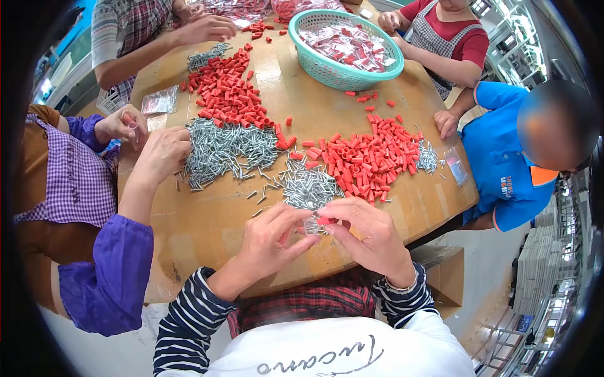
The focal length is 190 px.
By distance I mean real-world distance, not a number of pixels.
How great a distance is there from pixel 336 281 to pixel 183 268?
30.7cm

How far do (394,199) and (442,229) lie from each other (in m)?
0.473

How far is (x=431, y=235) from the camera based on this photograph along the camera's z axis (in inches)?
25.28

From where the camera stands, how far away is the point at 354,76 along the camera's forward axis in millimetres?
333

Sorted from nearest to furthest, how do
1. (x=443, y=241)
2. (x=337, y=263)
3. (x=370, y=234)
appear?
1. (x=370, y=234)
2. (x=337, y=263)
3. (x=443, y=241)

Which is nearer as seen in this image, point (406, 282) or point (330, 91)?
point (406, 282)

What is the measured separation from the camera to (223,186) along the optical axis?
1.040 ft

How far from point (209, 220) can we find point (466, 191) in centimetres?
65.7

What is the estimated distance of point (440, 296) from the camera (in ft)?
2.793

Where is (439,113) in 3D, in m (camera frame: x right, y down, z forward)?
(0.378, -0.213, 0.447)

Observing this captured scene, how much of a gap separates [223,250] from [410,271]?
29.7 centimetres

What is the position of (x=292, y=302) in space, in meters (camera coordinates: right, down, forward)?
(-0.034, 0.212, 0.306)

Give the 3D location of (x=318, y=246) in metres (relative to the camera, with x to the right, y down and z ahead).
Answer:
(0.013, 0.105, 0.327)

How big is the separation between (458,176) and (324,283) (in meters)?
0.467

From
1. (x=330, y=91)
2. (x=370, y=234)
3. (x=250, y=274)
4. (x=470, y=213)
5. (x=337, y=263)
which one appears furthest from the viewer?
(x=470, y=213)

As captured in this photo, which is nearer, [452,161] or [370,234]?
[370,234]

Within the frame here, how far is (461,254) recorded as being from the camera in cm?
70.8

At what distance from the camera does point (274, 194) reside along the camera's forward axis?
13.17 inches

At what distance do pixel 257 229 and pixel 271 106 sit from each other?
10.26 inches

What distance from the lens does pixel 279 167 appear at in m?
0.345

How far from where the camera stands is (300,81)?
15.63 inches

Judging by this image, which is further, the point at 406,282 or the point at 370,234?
the point at 406,282

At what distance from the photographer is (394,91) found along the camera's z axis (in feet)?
1.505
